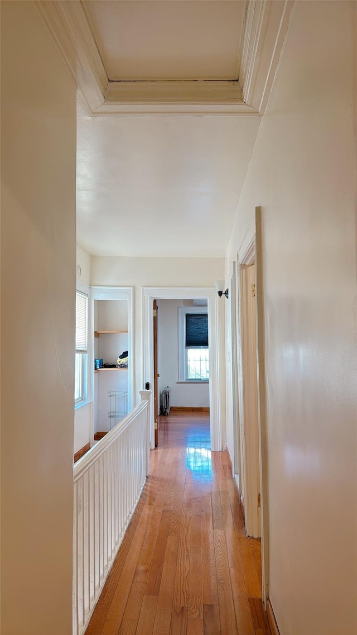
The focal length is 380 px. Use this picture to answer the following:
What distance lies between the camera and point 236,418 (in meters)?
3.38

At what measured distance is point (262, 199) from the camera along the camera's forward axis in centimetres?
196

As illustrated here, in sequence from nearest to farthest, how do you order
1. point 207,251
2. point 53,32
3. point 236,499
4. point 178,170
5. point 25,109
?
point 25,109, point 53,32, point 178,170, point 236,499, point 207,251

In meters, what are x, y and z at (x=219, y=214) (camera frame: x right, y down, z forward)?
(0.37, -0.94, 3.43)

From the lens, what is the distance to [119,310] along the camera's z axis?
585cm

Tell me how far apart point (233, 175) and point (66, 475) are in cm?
216

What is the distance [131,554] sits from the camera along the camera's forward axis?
251cm

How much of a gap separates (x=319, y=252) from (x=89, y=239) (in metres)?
3.61

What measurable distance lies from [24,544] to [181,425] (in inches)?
217

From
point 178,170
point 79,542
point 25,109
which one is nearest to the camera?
point 25,109

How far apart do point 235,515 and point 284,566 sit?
1636mm

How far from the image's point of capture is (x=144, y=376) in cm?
493

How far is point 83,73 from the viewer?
155 centimetres

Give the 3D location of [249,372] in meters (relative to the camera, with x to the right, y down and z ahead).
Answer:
(0.52, 0.40, 2.77)

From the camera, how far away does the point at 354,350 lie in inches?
30.9

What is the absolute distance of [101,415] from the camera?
18.6 ft

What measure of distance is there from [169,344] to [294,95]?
6.72 m

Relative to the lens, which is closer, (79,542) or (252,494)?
(79,542)

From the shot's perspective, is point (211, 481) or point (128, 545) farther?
point (211, 481)

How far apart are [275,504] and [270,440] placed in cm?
27

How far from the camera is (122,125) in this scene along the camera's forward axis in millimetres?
2012

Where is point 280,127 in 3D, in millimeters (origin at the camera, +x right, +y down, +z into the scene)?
(403, -746, 1478)
